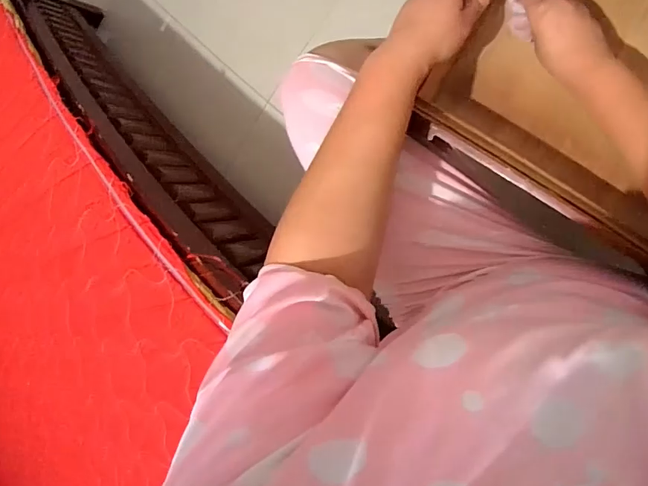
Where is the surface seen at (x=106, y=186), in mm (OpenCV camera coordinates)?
(-376, -80, 707)

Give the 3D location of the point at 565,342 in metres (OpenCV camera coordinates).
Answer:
(0.142, 0.064, 0.245)

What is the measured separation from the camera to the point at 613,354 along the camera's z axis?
0.227 m

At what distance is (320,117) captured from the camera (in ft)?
1.525

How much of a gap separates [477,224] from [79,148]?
2.275 ft

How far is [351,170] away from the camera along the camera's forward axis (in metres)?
0.366

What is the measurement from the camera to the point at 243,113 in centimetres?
98.3

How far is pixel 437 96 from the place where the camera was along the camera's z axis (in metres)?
0.478

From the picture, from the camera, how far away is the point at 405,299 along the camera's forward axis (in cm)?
50.0

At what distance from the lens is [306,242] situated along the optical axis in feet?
1.215

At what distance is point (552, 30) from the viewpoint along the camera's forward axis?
0.347 m

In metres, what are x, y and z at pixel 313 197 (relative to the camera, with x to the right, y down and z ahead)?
(-0.009, -0.037, 0.375)

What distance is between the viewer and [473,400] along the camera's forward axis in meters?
0.233
